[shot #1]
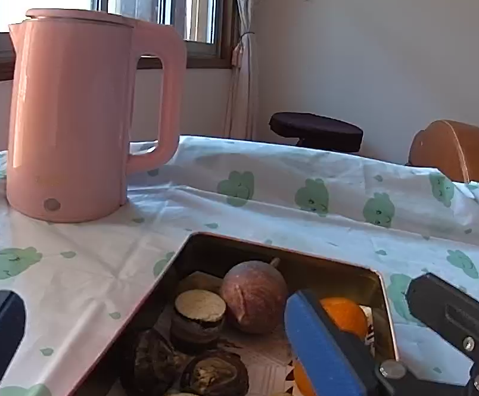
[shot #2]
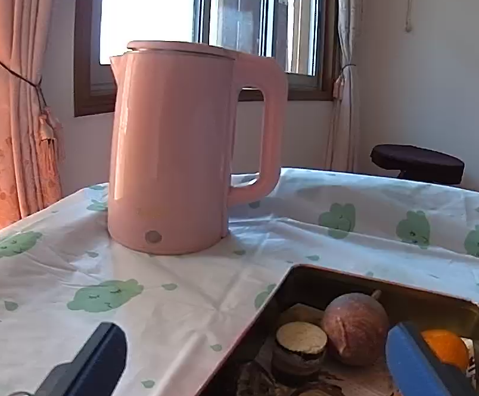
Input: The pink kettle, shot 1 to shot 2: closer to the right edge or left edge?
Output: right edge
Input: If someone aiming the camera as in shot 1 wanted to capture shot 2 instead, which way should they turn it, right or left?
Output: left
